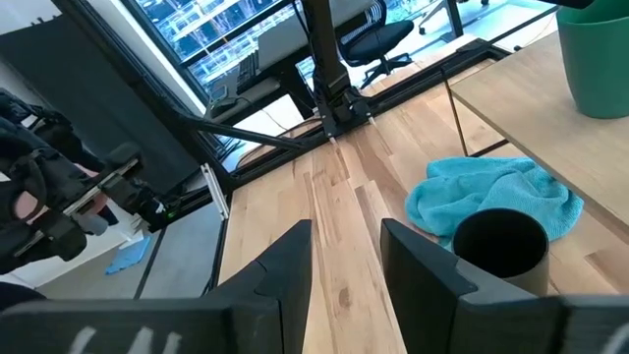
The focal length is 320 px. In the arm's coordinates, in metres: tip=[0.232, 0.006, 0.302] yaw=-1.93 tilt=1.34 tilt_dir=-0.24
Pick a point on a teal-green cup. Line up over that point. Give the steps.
Teal-green cup: at (593, 26)
Going straight down, the gripper lands: below the picture
Offset right in the picture ≈ 0.193 m
Offset up in the picture ≈ 0.189 m
Picture right, in the arm's axes = (cos(yaw), sin(yaw)) = (cos(-1.93), sin(-1.93)) = (-0.352, -0.936)
Picture up, in the arm's axes = (-sin(yaw), cos(yaw)) = (0.936, -0.352)
Move = offset right · picture right + offset up · picture up = 0.193 · (-0.352, -0.936) + 0.189 · (0.936, -0.352) = (0.109, -0.247) m
Goal = tip + move = (0.232, 0.006) + (0.109, -0.247) = (0.341, -0.241) m
Distance to move = √(0.109² + (-0.247)²) = 0.270 m
Lined up before moving (within 0.02 m)? 0.270 ≥ 0.02, so no
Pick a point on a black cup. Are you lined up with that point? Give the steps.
Black cup: at (501, 240)
Going straight down, the gripper lands: below the picture
Offset right in the picture ≈ 0.082 m
Offset up in the picture ≈ 0.144 m
Picture right, in the arm's axes = (cos(yaw), sin(yaw)) = (cos(-1.93), sin(-1.93)) = (-0.352, -0.936)
Picture up, in the arm's axes = (-sin(yaw), cos(yaw)) = (0.936, -0.352)
Move = offset right · picture right + offset up · picture up = 0.082 · (-0.352, -0.936) + 0.144 · (0.936, -0.352) = (0.106, -0.127) m
Goal = tip + move = (0.232, 0.006) + (0.106, -0.127) = (0.338, -0.121) m
Distance to move = √(0.106² + (-0.127)²) = 0.165 m
Lined up (within 0.02 m)? 0.165 ≥ 0.02, so no
